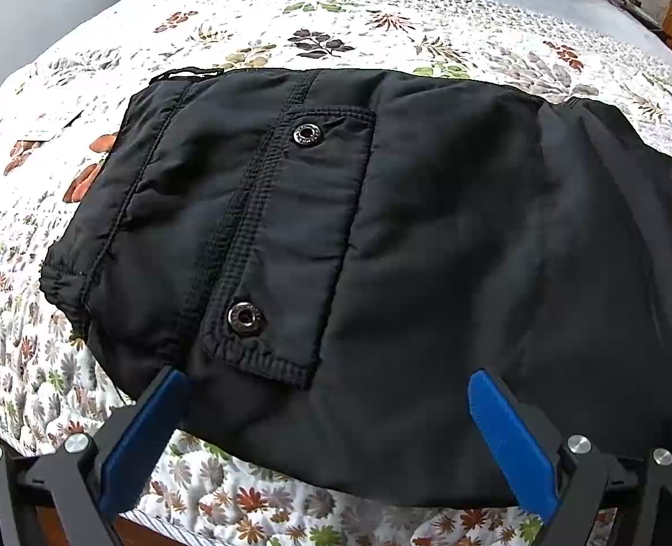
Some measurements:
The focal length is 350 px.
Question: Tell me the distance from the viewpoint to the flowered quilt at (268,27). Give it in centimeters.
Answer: 35.9

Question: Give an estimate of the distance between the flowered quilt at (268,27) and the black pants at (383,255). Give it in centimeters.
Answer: 39.6

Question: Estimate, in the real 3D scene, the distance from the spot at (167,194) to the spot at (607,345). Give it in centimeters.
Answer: 19.5

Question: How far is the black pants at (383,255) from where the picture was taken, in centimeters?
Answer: 12.8

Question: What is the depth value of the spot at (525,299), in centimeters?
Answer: 11.9

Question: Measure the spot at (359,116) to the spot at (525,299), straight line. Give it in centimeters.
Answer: 10.8

